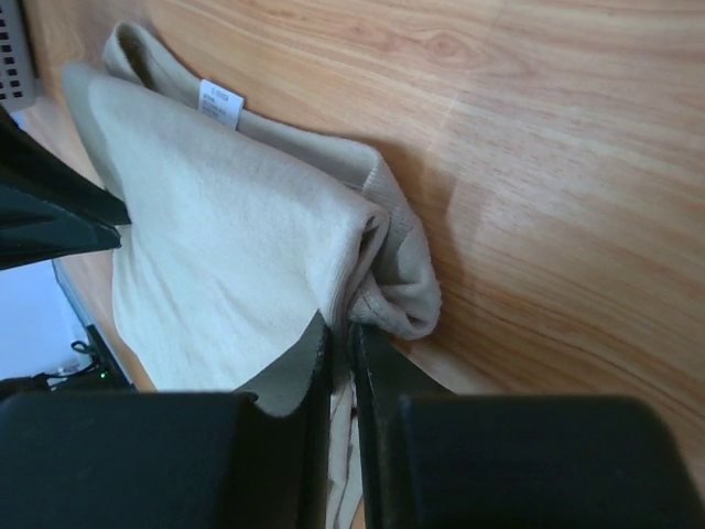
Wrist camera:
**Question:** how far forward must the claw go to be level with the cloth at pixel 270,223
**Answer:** Roughly 2.1 centimetres

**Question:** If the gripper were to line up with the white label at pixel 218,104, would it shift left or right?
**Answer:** Left

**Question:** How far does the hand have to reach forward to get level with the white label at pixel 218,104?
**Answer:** Roughly 8.3 centimetres

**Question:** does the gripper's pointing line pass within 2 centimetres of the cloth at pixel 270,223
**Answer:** Nope

